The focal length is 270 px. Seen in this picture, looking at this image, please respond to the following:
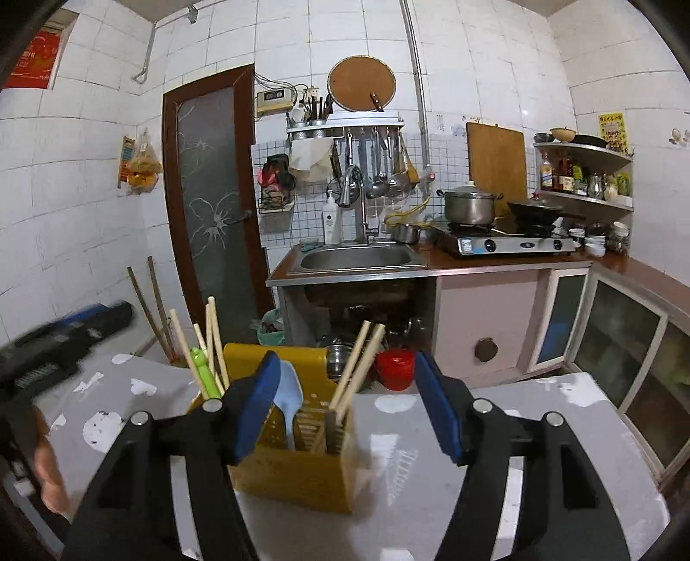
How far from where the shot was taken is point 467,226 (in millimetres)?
1105

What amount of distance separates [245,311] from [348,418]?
156.9cm

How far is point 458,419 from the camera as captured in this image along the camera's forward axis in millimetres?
75

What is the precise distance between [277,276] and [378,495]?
0.827m

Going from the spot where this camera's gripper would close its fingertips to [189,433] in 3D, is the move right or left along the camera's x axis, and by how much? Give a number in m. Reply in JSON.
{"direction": "left", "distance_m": 0.052}

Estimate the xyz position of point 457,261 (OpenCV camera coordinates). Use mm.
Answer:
(436, -85, 973)

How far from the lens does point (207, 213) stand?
141.2 centimetres

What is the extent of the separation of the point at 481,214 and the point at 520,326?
584 mm

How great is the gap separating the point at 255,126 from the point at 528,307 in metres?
1.697

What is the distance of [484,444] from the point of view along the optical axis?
60mm

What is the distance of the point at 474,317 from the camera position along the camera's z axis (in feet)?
3.434

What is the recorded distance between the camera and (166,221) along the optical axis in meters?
1.396

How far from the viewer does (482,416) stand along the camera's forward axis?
0.072 meters

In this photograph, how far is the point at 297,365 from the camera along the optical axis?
0.743 ft

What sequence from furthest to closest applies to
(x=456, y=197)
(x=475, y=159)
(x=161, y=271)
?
(x=161, y=271) → (x=475, y=159) → (x=456, y=197)

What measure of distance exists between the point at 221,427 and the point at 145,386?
1.583ft

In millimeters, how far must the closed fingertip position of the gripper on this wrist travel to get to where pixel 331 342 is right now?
1249

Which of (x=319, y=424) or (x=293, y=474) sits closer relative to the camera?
(x=293, y=474)

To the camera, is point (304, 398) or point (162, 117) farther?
point (162, 117)

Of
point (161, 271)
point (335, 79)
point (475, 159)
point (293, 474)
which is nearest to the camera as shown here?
point (293, 474)

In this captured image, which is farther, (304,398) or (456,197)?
(456,197)

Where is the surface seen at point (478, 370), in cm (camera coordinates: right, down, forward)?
(67.1, 43.8, 117.2)

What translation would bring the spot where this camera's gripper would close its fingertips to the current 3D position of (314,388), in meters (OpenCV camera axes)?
(-0.030, 0.060, 0.103)

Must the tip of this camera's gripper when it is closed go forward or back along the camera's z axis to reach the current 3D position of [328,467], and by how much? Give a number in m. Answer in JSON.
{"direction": "forward", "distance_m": 0.038}

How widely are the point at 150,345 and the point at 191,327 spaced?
34.8 cm

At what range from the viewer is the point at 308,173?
3.908 feet

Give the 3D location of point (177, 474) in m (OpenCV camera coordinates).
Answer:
(-0.218, 0.247, 0.225)
